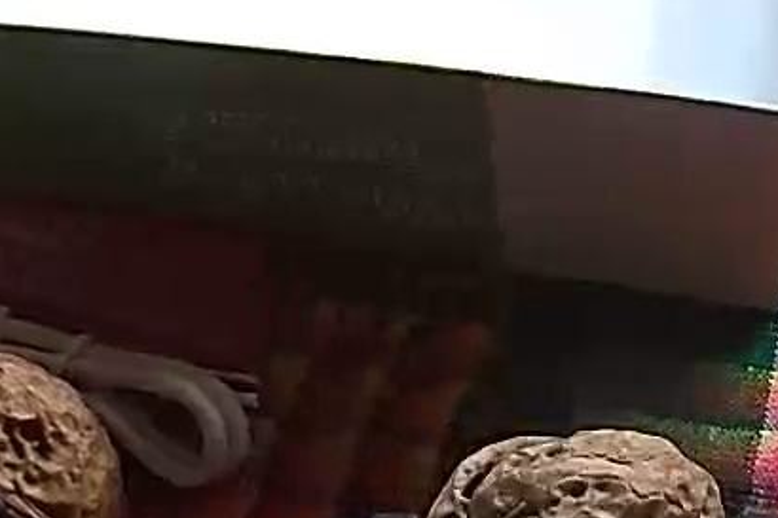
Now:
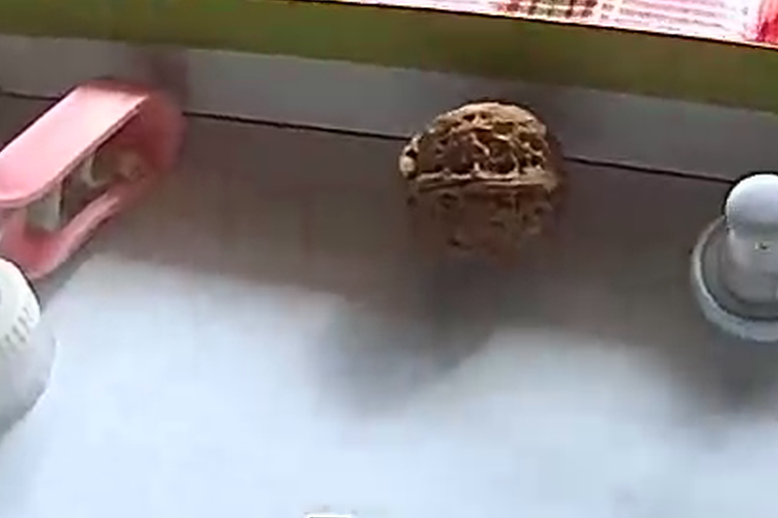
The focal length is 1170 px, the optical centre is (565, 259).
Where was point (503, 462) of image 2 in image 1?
out of view
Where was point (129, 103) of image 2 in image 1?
out of view
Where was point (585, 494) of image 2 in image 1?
out of view
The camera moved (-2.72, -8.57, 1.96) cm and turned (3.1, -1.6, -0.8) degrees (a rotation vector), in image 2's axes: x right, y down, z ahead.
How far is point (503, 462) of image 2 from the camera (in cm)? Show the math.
Same point in image 1: out of view, so can't triangulate
Depth ≈ 19.1 cm
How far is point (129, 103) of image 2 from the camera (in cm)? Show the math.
Same point in image 1: out of view, so can't triangulate
Depth ≈ 22.3 cm
